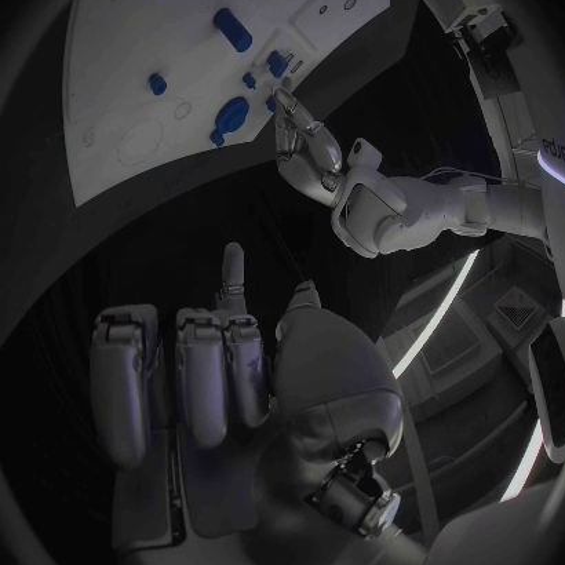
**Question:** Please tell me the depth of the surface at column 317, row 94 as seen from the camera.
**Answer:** 39.1cm

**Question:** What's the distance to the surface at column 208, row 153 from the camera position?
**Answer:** 32.1cm

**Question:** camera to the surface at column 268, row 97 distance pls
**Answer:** 28.0cm

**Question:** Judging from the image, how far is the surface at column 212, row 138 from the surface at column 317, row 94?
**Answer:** 31.7cm

